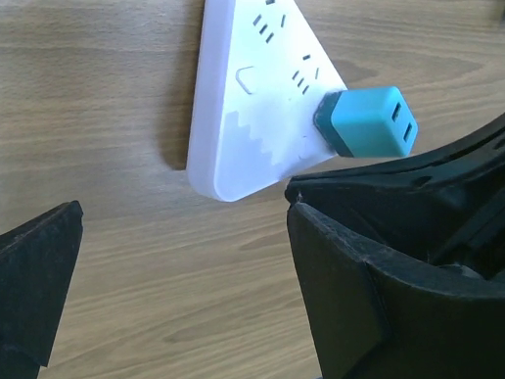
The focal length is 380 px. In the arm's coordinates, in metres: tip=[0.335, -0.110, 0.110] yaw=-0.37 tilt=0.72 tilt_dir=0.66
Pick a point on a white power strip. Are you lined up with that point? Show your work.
White power strip: pixel (267, 73)
Where the gripper would land if lowered straight down: (125, 153)
Gap right in the image ~ 0.075 m
Gap up in the image ~ 0.047 m
Image right, in the arm's axes = (cos(yaw), sin(yaw)) = (cos(-0.37), sin(-0.37)) = (0.932, -0.362)
Image up, in the arm's axes = (-sin(yaw), cos(yaw)) = (0.362, 0.932)
Move = gap right * image right + gap up * image up = 0.075 * (0.932, -0.362) + 0.047 * (0.362, 0.932) = (0.087, 0.017) m
New position = tip + move = (0.335, -0.110) + (0.087, 0.017) = (0.422, -0.093) m
Length of the move = sqrt(0.087**2 + 0.017**2) = 0.089 m
Lined up (within 0.02 m)? 0.089 >= 0.02, so no
